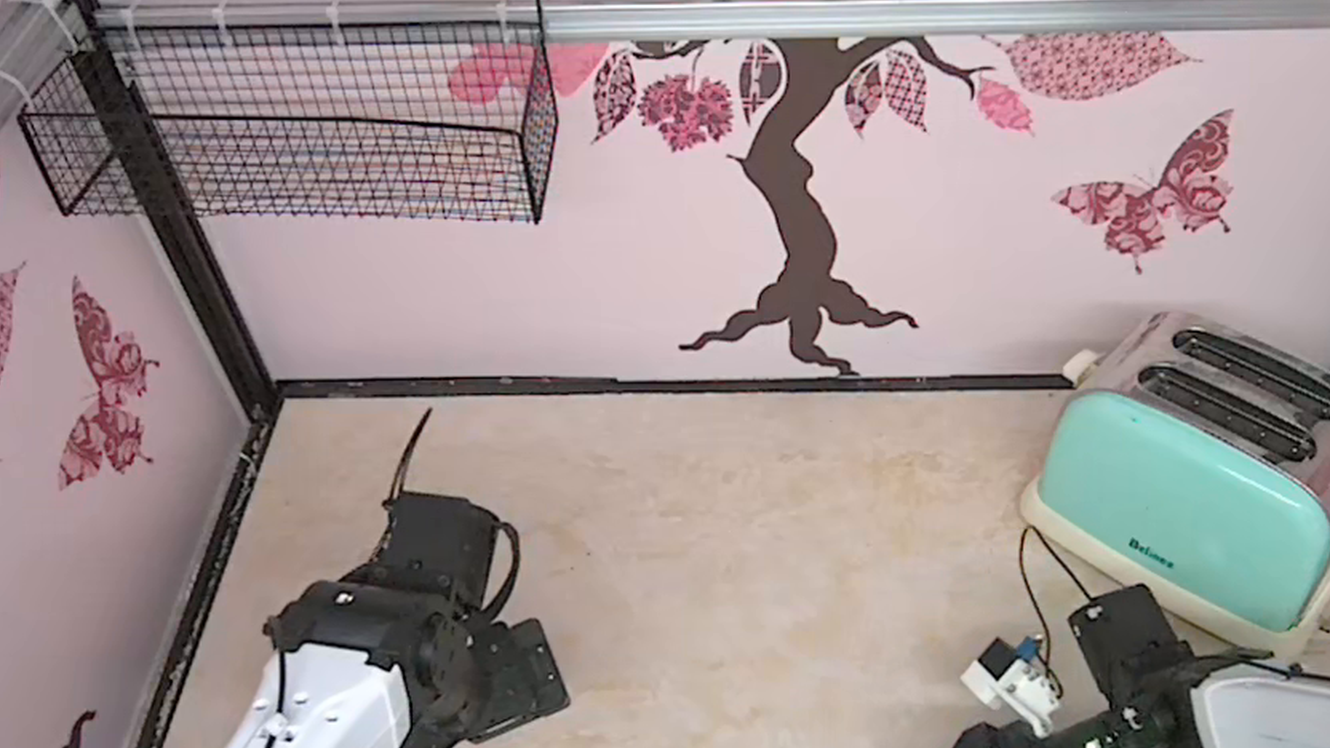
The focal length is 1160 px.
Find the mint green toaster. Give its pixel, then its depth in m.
(1233, 481), 0.922 m
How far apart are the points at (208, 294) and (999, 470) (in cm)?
79.9
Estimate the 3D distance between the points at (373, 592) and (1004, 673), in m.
0.48
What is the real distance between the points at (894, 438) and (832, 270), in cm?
18.4
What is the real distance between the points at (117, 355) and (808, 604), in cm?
64.9
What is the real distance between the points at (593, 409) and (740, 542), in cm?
24.1
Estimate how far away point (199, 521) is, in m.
1.16
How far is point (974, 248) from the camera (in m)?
1.18
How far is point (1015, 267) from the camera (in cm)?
119.8
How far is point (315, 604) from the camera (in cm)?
59.2
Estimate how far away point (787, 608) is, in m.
1.07
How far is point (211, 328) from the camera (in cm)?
115.9
